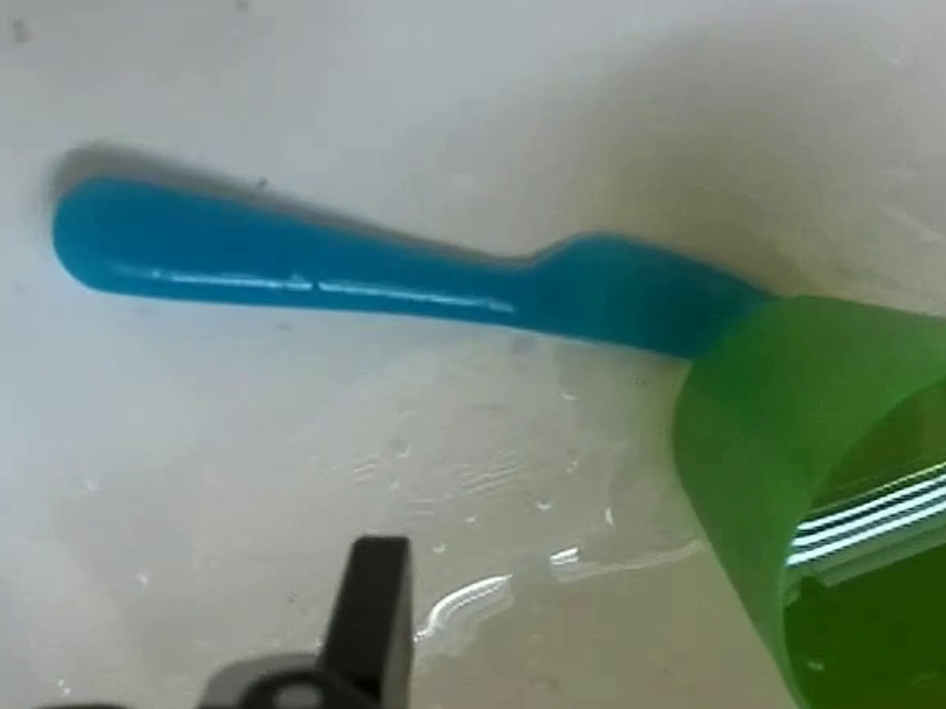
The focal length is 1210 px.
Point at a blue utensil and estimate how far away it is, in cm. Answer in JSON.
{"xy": [152, 239], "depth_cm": 23.4}
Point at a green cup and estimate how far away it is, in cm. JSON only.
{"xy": [913, 448], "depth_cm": 23.3}
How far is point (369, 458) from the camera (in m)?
0.261
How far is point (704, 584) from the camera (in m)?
0.283
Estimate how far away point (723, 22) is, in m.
0.246
